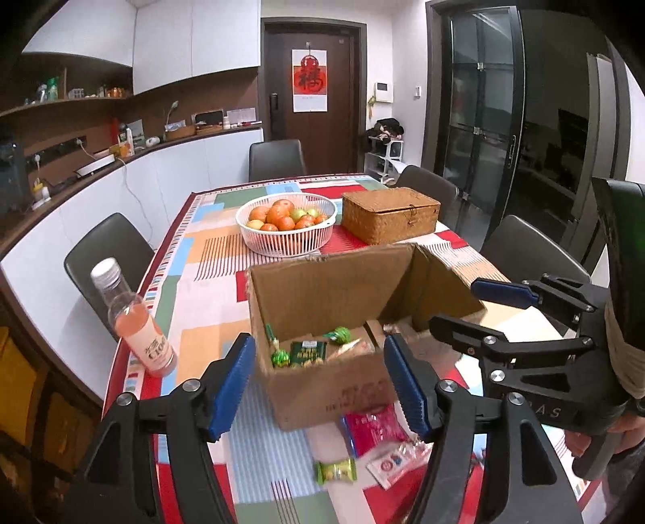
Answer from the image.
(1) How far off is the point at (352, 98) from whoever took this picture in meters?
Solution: It's roughly 2.0 m from the lens.
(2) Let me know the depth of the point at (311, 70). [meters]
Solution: 1.8 m, roughly.
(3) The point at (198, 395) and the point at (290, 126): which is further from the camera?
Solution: I'd go with the point at (290, 126).
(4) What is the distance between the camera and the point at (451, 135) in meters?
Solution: Maybe 1.5 m.
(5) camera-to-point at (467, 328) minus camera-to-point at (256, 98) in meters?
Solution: Roughly -1.6 m.
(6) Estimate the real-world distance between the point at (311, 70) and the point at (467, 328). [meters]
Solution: It's about 2.5 m.
